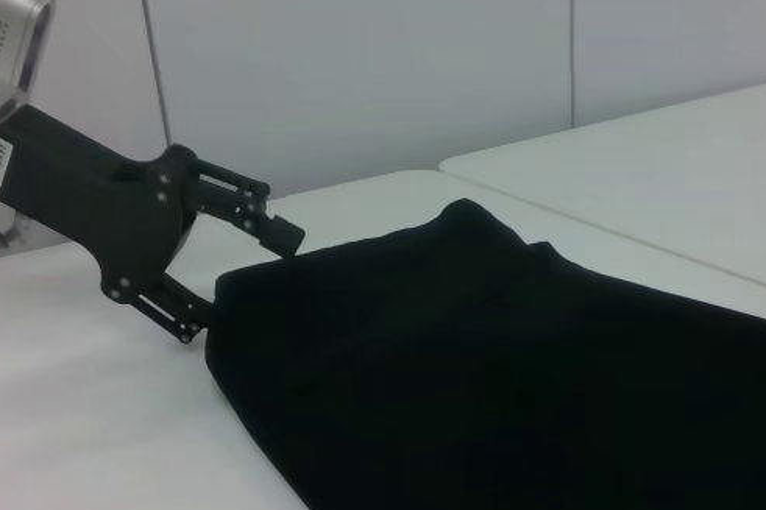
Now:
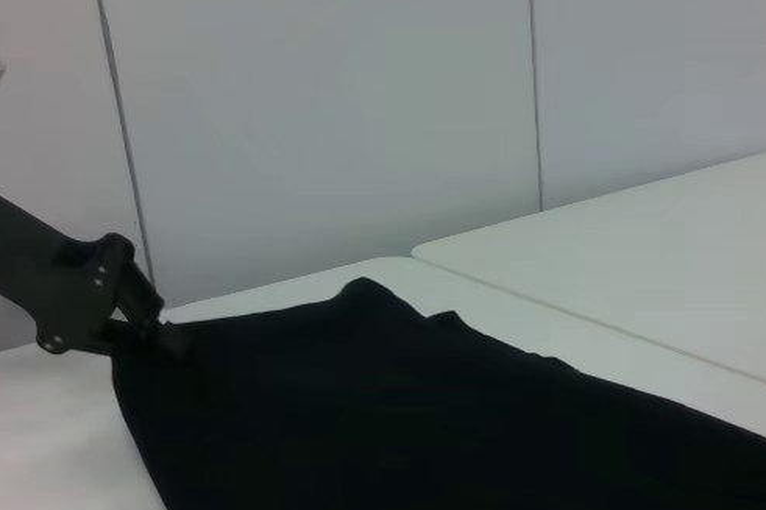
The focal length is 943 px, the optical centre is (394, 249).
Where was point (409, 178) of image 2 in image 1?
[439, 91]
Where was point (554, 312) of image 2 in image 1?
[586, 227]
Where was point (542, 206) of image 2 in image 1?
[574, 121]
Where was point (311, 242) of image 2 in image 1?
[338, 154]
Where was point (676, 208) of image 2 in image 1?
[712, 128]
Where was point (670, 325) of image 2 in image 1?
[704, 241]
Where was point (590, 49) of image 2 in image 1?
out of view
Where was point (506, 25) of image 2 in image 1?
out of view
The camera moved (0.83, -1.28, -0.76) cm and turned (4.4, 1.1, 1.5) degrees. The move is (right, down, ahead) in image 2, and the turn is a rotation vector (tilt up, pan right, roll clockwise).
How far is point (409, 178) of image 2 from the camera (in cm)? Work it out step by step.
Same point in image 1: (439, 91)
Lens distortion: small
With the camera's turn undone = (439, 91) rotated by (-4.4, -1.1, -1.5) degrees = (417, 164)
Disparity in y = 164 - 178 = -14 px
Pixels from centre = 164 - 249 = -85 px
Depth = (focal length × move down - pixels from centre × move ahead) / disparity = (943 × (-1.28) - (-85) × (-0.76)) / (-14) = (-1207.04 - 64.6) / (-14) = -1271.64 / (-14) = 90.8 cm
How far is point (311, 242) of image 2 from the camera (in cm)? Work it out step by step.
Same point in image 1: (338, 154)
Lens distortion: small
With the camera's turn undone = (338, 154) rotated by (-4.4, -1.1, -1.5) degrees = (319, 228)
Disparity in y = 228 - 242 = -14 px
Pixels from centre = 228 - 249 = -21 px
Depth = (focal length × move down - pixels from centre × move ahead) / disparity = (943 × (-1.28) - (-21) × (-0.76)) / (-14) = (-1207.04 - 15.96) / (-14) = -1223 / (-14) = 87.4 cm
